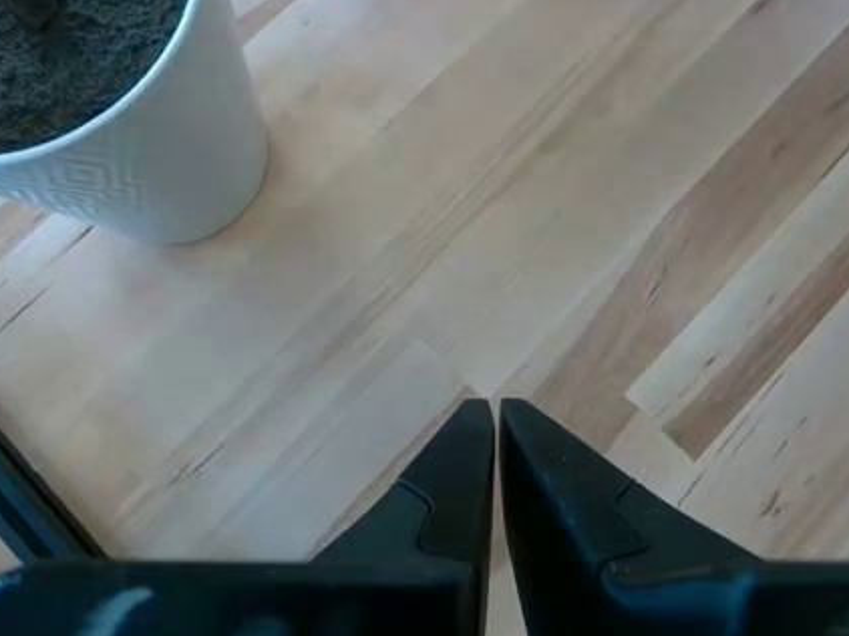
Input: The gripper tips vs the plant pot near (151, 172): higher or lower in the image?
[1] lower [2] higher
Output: [1]
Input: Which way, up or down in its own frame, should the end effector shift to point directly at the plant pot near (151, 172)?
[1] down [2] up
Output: [2]
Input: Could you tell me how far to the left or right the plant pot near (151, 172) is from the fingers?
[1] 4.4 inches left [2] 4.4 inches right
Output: [1]
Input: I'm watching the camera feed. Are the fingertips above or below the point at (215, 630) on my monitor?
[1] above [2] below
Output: [1]
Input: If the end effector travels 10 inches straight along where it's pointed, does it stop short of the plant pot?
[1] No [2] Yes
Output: [1]
